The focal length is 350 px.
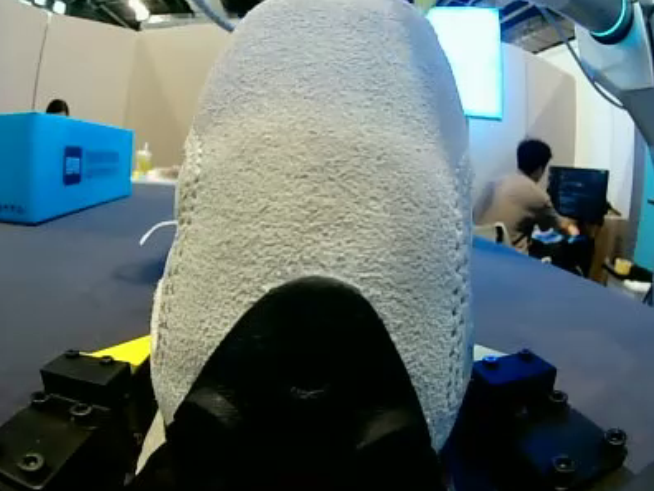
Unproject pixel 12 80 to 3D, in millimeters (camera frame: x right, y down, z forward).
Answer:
(-1993, -980, 1341)

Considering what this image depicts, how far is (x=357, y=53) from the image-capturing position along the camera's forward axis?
70 mm

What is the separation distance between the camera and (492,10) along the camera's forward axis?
1.436 metres

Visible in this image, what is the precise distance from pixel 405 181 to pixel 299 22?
0.045 metres

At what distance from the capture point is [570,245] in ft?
6.005

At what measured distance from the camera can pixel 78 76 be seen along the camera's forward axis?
6.090 feet

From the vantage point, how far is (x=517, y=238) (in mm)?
1795

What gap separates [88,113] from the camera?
2031 mm

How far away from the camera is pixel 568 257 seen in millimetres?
1854

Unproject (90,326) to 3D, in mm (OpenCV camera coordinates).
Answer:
(-126, 48, 155)

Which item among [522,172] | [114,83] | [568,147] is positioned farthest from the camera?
[568,147]

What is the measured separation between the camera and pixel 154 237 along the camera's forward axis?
35.6 centimetres

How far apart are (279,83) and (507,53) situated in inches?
106.73

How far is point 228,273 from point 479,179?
2.270m

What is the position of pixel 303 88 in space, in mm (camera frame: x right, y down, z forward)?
(-5, -33, 68)

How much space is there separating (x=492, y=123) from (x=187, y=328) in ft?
7.965

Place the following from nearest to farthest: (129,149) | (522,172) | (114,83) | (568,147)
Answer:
(129,149), (522,172), (114,83), (568,147)

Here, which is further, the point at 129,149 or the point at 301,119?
the point at 129,149

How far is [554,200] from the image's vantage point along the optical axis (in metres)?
2.133

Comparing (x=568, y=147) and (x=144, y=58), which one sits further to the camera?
(x=568, y=147)

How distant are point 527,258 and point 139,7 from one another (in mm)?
6905

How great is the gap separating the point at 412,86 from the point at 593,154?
129.54 inches
